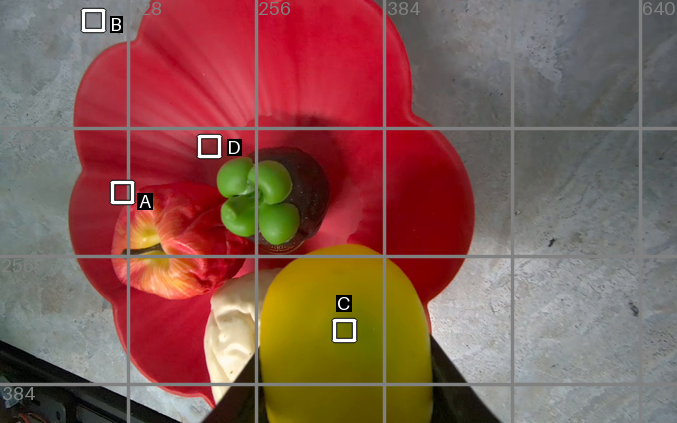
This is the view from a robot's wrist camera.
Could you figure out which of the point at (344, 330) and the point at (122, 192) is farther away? the point at (122, 192)
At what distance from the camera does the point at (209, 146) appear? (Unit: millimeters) around 184 millimeters
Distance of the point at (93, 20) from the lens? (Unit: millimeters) around 199 millimeters
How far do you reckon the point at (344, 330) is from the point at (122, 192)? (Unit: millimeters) around 195 millimeters
